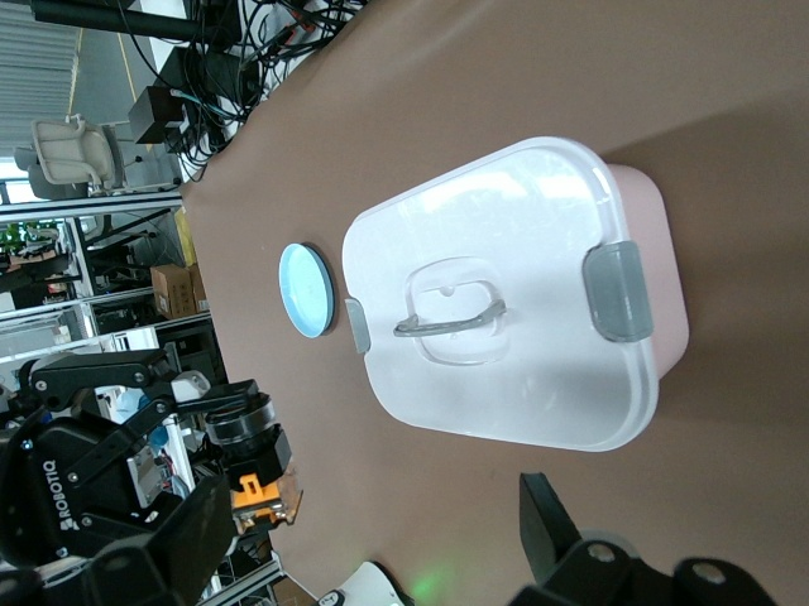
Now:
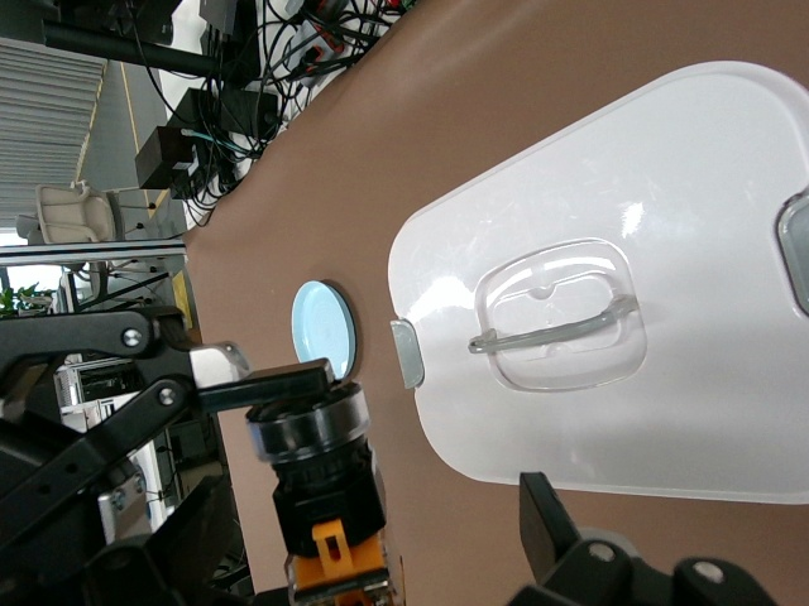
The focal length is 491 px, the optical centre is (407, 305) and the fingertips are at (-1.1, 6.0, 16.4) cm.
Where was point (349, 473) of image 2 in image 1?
[261, 449]
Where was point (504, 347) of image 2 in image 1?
[418, 334]
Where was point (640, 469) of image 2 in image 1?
[510, 424]
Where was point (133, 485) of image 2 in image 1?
[145, 451]
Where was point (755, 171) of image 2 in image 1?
[572, 225]
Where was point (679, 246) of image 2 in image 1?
[528, 271]
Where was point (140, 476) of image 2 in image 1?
[149, 444]
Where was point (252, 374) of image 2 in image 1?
[207, 392]
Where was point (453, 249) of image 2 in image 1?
[388, 248]
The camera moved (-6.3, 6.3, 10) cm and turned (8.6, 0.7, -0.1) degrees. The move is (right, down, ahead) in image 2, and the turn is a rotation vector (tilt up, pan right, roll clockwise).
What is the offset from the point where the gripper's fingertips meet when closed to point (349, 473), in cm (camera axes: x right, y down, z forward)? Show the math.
Match in image 1: (261, 449)
Lens distortion: small
Corrected for the turn = (261, 449) rotated by (-8.6, -0.7, 0.1) degrees = (245, 534)
Shift in x = 245 − 349 = -104 px
Pixels from centre = 245 − 407 = -162 px
Depth = (focal length × move right − pixels from centre × move ahead) ÷ shift = (491 × (-6.3) − (-162) × 10) ÷ (-104) = (-3093.3 − (-1620)) ÷ (-104) = -1473.3 ÷ (-104) = 14.2 cm
Right of the camera = (x − centre x) × depth ÷ focal length = (349 − 407) × 14.2 ÷ 491 = -1.7 cm
Down from the camera = (y − centre y) × depth ÷ focal length = (473 − 305) × 14.2 ÷ 491 = 4.9 cm
From the fingertips = (right, down, depth) − fingertips = (-1.7, 4.9, 14.2) − (-1.1, 6.0, 16.4) = (-0.6, -1.1, -2.2) cm
If I closed now, would that point be between the fingertips? maybe
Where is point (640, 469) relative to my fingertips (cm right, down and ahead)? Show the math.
Match in image 1: (510, 424)
Lens distortion: small
Corrected for the turn = (510, 424) rotated by (-8.6, -0.7, 0.1) degrees = (508, 505)
Shift in x = 508 − 640 = -132 px
Pixels from centre = 508 − 407 = 101 px
Depth = (focal length × move right − pixels from centre × move ahead) ÷ shift = (491 × (-6.3) − 101 × 10) ÷ (-132) = (-3093.3 − 1010) ÷ (-132) = -4103.3 ÷ (-132) = 31.1 cm
Right of the camera ≈ 14.9 cm
Down from the camera ≈ 10.5 cm
From the fingertips = (right, down, depth) − fingertips = (14.9, 10.5, 31.1) − (-1.1, 6.0, 16.4) = (16.0, 4.5, 14.7) cm
If I closed now, would that point be between the fingertips? no
